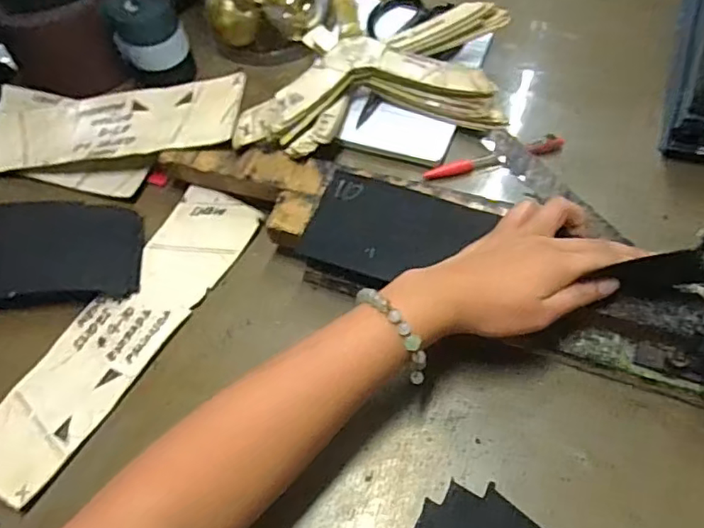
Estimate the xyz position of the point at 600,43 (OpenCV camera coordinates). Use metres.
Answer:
(0.282, -0.246, 0.662)

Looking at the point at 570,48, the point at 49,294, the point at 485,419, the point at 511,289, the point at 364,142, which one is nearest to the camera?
the point at 511,289

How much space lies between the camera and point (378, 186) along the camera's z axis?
458mm

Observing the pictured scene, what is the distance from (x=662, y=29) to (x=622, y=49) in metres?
0.04

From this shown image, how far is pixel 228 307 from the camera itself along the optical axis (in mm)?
465

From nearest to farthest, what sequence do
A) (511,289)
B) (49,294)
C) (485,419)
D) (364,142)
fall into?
(511,289), (485,419), (49,294), (364,142)

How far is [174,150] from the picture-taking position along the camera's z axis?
504mm

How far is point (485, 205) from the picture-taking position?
0.45 metres

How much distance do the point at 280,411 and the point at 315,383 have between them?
0.03 metres

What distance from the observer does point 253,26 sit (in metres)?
0.61

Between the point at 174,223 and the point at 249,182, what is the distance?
0.275 feet

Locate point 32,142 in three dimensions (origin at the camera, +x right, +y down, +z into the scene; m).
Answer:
(-0.291, -0.107, 0.559)

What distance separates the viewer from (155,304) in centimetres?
46.8

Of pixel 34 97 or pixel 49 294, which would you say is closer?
pixel 49 294

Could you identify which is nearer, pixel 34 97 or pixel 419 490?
pixel 419 490

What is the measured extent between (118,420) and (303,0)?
1.420 ft

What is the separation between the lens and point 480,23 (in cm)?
55.8

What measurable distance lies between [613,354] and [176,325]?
1.094 ft

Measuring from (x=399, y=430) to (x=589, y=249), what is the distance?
7.07 inches

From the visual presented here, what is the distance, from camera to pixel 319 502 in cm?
37.1

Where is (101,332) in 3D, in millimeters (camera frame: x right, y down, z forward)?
(-196, 56, 459)

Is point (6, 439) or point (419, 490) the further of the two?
point (6, 439)

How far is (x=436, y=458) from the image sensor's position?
0.38 meters
